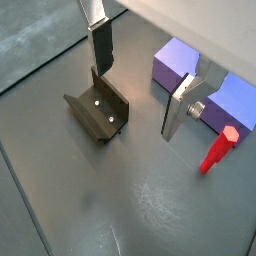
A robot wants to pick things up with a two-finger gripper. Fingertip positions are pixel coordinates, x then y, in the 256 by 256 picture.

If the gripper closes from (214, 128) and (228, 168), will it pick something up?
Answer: Yes

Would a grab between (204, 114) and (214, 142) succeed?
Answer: No

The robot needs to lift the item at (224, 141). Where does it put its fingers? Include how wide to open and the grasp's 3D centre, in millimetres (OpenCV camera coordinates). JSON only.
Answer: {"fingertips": [[209, 135], [232, 160]], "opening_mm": 43, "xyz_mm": [153, 23, 248]}

